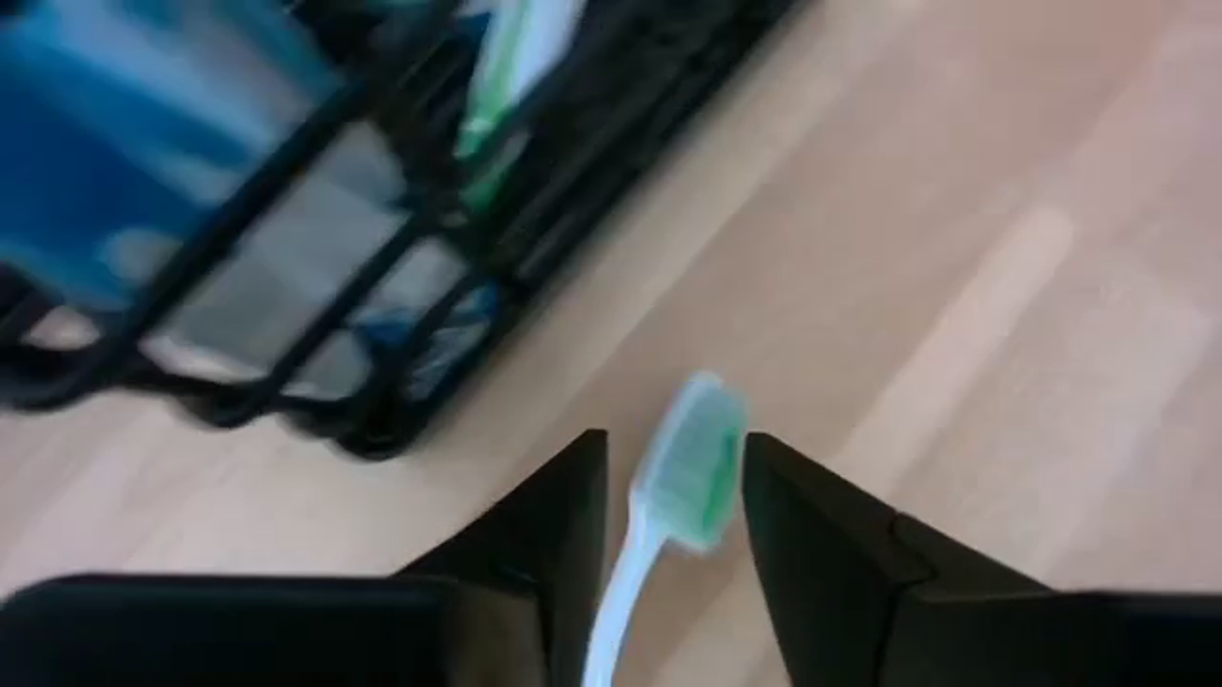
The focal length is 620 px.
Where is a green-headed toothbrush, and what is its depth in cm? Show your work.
Position in the image: (680, 485)
Endpoints: (627, 524), (714, 547)
Apparent size = √((714 − 627)² + (547 − 524)²) = 90 px
Actual size ≈ 1.6 cm
Distance = focal length × actual size ÷ apparent size = 620 × 1.6 ÷ 90 = 11.0 cm
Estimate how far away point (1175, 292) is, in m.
0.13
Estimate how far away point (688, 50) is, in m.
0.13
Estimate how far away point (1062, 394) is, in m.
0.12
